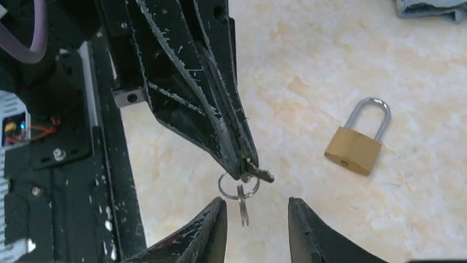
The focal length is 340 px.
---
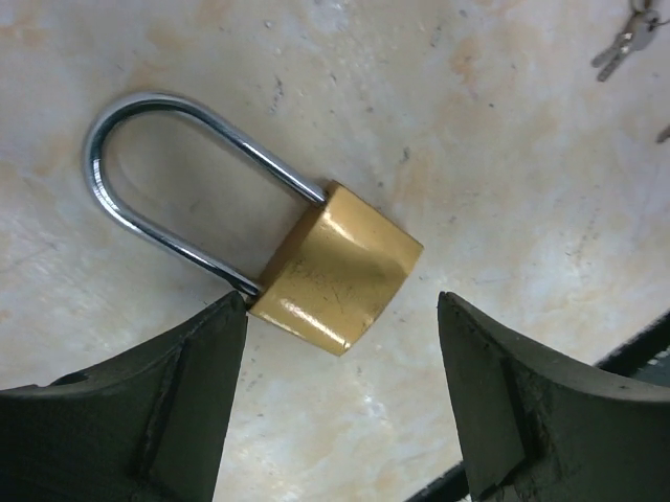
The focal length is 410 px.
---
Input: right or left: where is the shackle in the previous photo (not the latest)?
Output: right
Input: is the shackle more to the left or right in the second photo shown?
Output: left
